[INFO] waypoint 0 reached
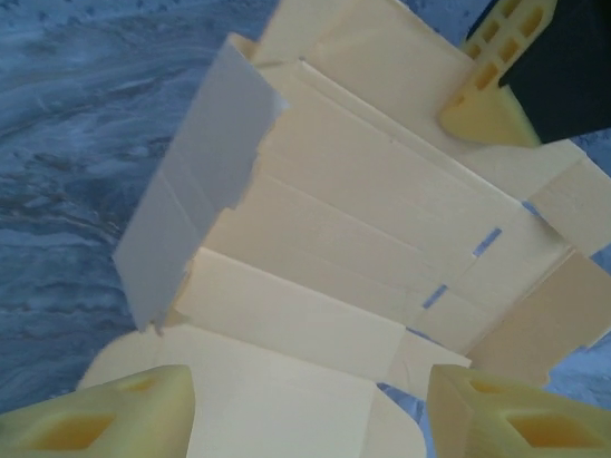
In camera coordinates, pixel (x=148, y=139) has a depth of 397 millimeters.
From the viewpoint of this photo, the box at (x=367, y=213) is 213 millimeters away.
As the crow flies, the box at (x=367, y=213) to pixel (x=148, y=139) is 263 millimeters.
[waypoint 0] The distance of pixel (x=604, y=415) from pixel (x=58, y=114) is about 431 millimeters.
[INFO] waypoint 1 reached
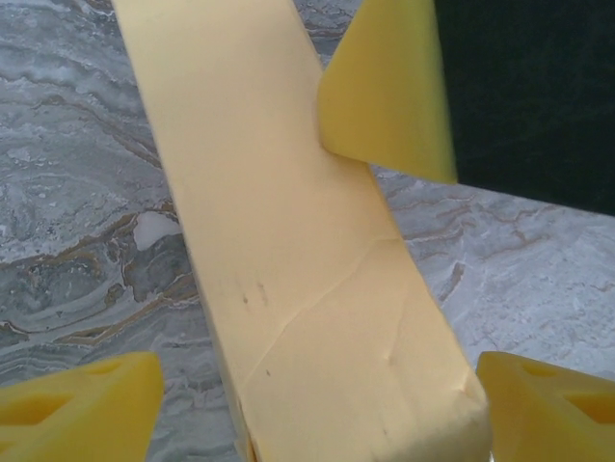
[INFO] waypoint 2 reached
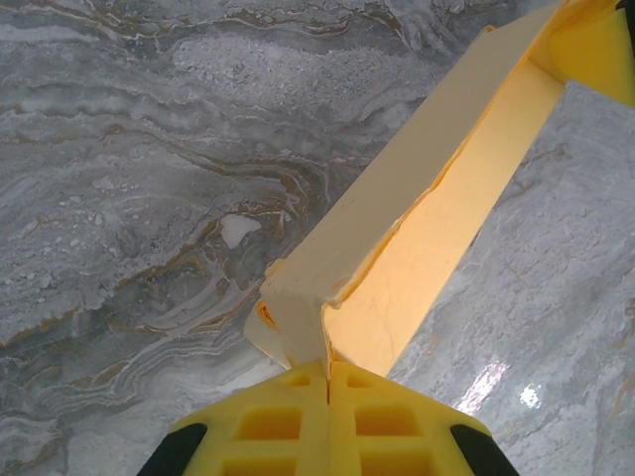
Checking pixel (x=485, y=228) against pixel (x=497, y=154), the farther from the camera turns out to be pixel (x=485, y=228).
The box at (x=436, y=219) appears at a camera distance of 125 millimeters.
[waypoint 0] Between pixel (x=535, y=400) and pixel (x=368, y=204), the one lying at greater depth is pixel (x=368, y=204).
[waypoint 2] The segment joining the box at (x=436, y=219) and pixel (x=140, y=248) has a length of 154 millimeters.
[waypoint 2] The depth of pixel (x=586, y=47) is 130 millimeters.
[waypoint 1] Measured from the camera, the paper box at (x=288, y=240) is 79 millimeters away.
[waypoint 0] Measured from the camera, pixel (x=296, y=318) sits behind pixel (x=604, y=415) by 171 millimeters.
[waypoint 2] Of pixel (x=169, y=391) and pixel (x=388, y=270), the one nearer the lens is pixel (x=388, y=270).
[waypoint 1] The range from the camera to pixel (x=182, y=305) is 168 millimeters.
